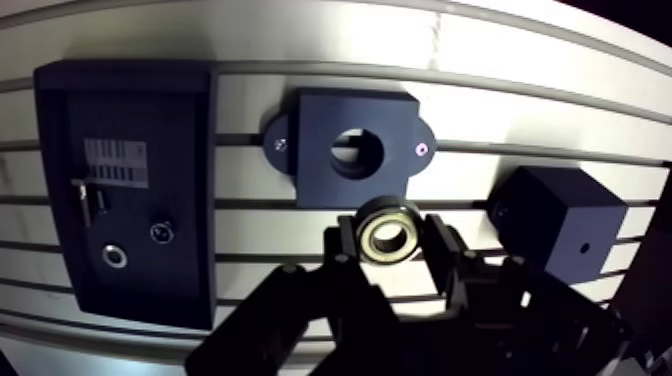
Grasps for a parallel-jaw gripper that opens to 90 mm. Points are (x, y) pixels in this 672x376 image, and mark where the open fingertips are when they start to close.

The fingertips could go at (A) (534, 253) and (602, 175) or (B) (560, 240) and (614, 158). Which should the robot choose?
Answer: A

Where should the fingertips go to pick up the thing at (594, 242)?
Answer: [[540, 257], [594, 175]]

